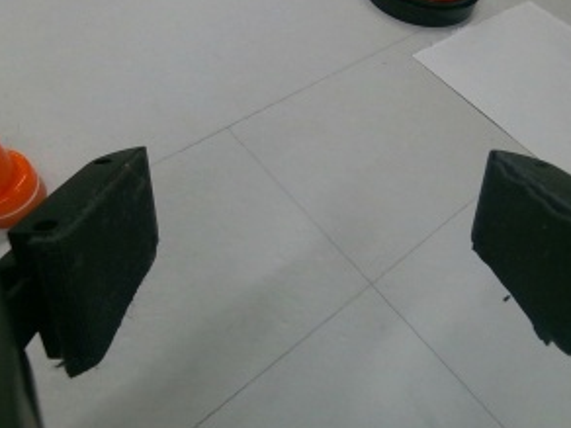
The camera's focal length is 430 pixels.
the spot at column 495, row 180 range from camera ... 0.094 m
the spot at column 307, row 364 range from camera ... 0.138 m
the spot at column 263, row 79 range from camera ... 0.206 m
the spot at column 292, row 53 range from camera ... 0.217 m
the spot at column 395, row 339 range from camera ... 0.145 m
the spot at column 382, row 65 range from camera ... 0.219 m
